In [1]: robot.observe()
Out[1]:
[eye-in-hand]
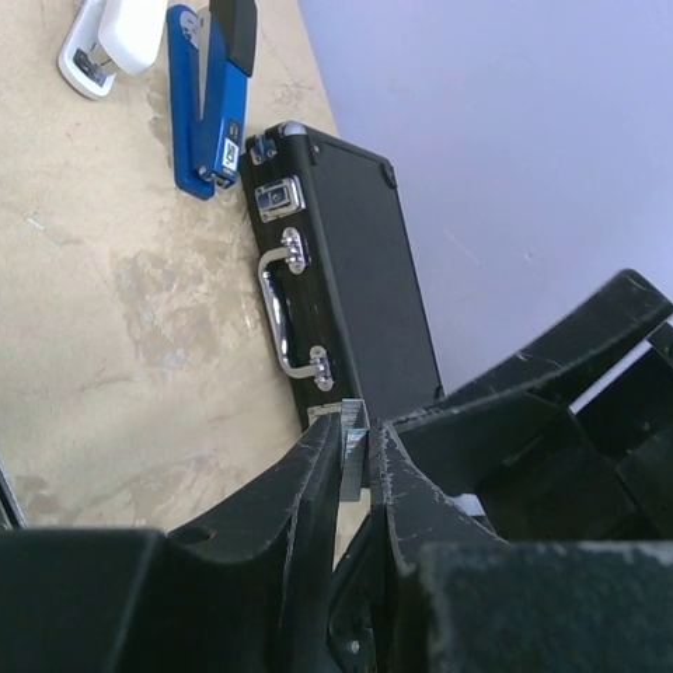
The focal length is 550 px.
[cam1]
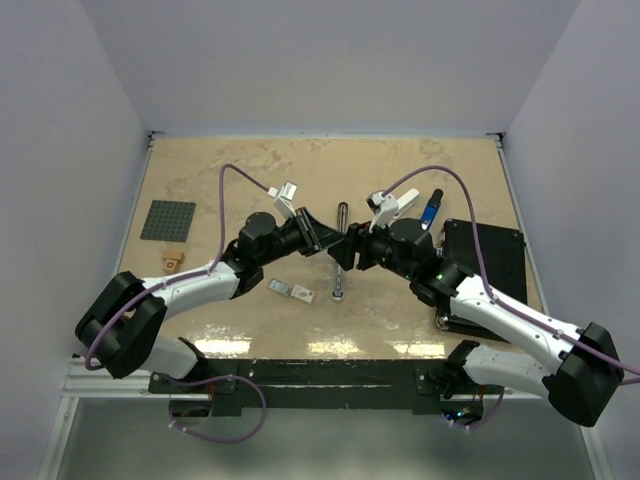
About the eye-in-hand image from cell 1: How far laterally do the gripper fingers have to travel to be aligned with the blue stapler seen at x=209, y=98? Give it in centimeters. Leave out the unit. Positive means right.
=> -11.1
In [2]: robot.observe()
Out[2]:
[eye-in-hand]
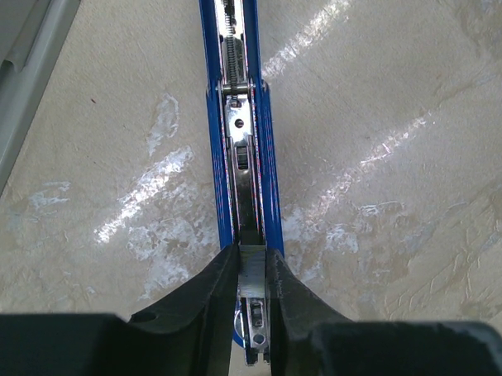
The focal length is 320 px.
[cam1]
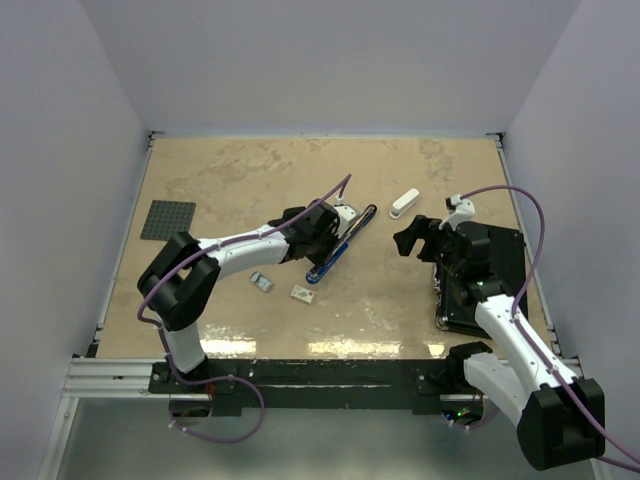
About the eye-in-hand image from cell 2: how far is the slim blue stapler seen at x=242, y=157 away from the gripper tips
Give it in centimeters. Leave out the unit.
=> 4.4
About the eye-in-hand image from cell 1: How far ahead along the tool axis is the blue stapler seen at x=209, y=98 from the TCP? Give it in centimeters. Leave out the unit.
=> 29.6
